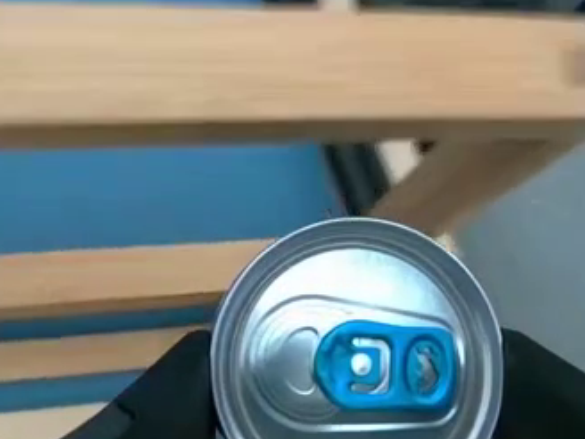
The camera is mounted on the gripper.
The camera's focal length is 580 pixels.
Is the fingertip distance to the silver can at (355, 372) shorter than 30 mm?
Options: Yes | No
Yes
